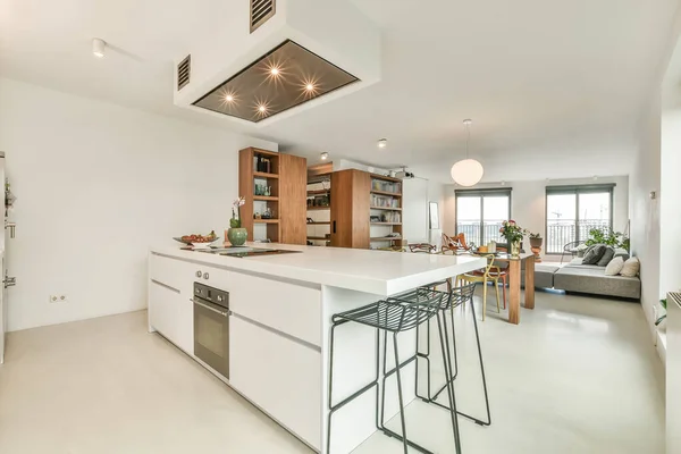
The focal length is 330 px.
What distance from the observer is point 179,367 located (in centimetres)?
250

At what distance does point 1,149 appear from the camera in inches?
126

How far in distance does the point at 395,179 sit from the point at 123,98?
555 centimetres

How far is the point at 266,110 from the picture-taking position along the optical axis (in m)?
2.75

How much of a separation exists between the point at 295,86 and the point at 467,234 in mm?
9982

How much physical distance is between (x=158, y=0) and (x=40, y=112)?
7.82ft

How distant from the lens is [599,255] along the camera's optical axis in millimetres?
6445

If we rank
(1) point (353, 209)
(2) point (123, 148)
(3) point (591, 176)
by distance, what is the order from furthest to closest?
(3) point (591, 176), (1) point (353, 209), (2) point (123, 148)

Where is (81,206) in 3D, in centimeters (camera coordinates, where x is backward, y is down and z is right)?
(-367, -24, -293)

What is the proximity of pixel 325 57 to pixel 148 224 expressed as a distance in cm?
338

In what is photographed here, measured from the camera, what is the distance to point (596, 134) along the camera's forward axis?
4.93 m

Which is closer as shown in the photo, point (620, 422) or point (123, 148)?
point (620, 422)

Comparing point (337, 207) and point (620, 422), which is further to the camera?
point (337, 207)

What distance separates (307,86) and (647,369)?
3369 millimetres

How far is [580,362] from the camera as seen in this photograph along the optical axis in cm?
266

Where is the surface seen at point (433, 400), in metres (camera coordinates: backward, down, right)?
(-2.06, 1.10, 0.59)

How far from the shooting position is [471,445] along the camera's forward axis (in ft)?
5.40

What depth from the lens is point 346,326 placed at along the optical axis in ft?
5.26

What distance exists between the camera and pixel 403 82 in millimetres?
3178

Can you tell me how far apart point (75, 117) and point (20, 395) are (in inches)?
115

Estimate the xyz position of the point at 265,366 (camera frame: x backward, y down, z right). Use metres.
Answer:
(-1.80, 0.77, -0.42)

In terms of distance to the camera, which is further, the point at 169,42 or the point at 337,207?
the point at 337,207

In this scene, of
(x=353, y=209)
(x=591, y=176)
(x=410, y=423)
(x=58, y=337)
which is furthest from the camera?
(x=591, y=176)
